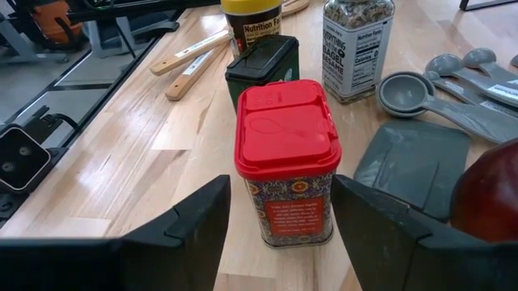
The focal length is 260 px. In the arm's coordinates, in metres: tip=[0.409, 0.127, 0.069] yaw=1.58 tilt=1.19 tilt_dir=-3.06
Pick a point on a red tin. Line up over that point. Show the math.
Red tin: at (287, 162)
Where the gripper would land: (284, 191)
Gap right in the picture ~ 0.003 m
Gap up in the picture ~ 0.007 m
Picture right, in the arm's axes = (cos(yaw), sin(yaw)) = (cos(1.58), sin(1.58)) = (-0.009, 1.000)
Picture up, in the arm's axes = (-sin(yaw), cos(yaw)) = (-1.000, -0.009)
Move = gap right * picture right + gap up * picture up = 0.003 * (-0.009, 1.000) + 0.007 * (-1.000, -0.009) = (-0.007, 0.003) m
Target = tip + move = (0.409, 0.127) + (-0.007, 0.003) = (0.402, 0.130) m
Distance to move = sqrt((-0.007)**2 + 0.003**2) = 0.008 m
Lined up before the move (within 0.02 m)? 0.008 < 0.02, so yes
